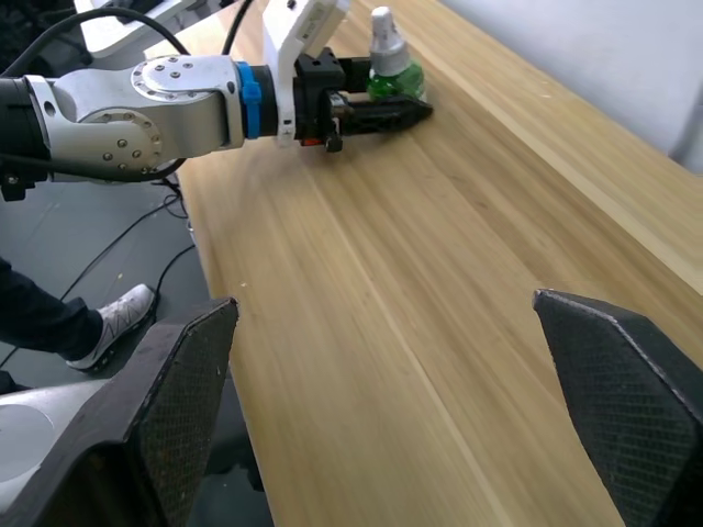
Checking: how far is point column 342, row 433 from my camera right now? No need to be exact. 21 cm
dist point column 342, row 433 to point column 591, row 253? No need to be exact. 16 cm
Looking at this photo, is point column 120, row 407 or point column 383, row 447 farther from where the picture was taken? Point column 383, row 447
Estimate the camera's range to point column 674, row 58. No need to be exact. 25 cm
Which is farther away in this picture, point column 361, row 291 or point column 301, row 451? Point column 361, row 291
